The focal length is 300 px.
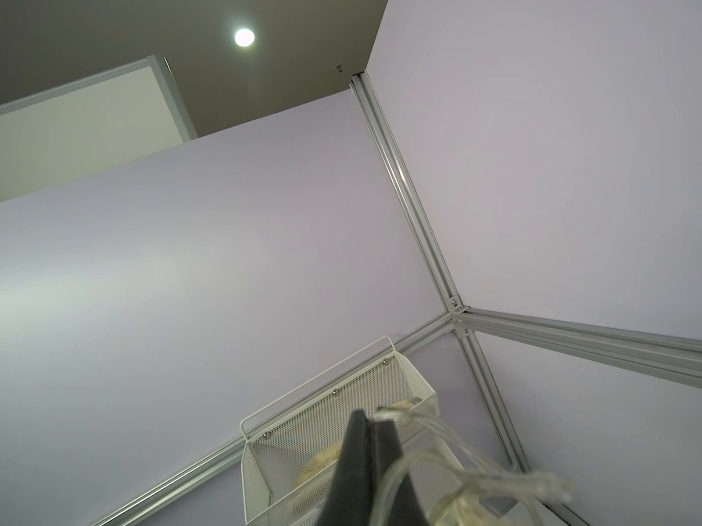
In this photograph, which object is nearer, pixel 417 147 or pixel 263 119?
pixel 417 147

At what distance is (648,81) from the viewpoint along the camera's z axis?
22.2 centimetres

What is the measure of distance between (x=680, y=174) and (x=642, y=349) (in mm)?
173

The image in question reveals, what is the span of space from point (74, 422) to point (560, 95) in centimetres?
82.2

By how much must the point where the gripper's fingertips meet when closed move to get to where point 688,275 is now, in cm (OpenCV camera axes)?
(29.8, -3.8, 15.2)

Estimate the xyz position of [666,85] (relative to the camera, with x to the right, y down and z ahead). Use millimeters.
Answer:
(248, -130, 214)

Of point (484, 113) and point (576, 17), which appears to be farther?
point (484, 113)

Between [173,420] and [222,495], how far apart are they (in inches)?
5.96

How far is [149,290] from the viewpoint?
55.4 cm

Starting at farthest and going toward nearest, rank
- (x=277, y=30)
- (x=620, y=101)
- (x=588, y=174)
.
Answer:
(x=277, y=30) → (x=588, y=174) → (x=620, y=101)

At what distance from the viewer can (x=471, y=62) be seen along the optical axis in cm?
37.4

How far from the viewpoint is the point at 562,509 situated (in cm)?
56.6

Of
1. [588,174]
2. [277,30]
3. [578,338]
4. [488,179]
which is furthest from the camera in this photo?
[277,30]

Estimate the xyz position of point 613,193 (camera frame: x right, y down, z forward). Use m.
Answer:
(0.263, -0.065, 0.279)

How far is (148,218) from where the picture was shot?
0.560 m

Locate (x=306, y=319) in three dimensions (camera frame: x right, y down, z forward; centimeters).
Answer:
(-8.8, 10.5, 60.3)

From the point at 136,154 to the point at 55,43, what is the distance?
149.0 centimetres

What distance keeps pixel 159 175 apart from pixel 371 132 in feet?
1.400

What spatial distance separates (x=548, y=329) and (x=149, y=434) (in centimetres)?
67.7

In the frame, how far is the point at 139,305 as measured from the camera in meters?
0.549

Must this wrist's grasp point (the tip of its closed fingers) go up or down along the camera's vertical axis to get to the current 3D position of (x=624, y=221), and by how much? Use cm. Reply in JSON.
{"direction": "up", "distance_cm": 8.8}

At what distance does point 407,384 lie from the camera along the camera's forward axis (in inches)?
23.74

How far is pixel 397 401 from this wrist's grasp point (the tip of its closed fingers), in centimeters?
55.4

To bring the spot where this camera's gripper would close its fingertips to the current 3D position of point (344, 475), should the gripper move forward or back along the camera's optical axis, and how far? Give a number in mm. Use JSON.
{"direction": "back", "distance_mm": 27}

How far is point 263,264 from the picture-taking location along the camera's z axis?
23.34 inches

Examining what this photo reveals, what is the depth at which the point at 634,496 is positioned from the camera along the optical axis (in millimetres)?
407
